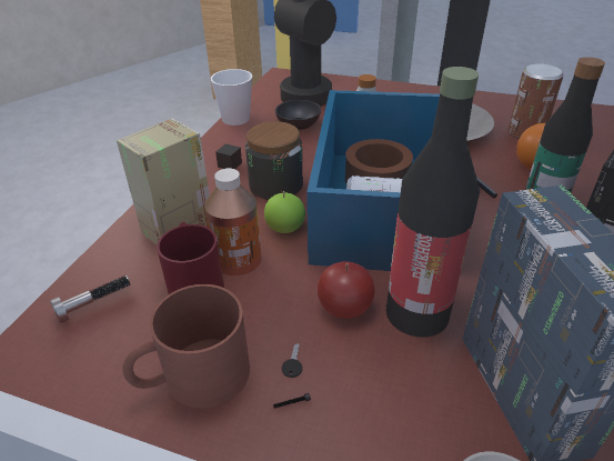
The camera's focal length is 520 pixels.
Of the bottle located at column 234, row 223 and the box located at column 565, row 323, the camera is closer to the box.
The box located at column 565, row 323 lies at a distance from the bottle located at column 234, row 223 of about 379 mm.
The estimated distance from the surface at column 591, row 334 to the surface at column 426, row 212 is 176 mm.
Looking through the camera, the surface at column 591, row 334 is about 380 mm away.
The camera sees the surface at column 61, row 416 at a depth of 284 mm.
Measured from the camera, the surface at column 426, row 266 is 538 mm away.
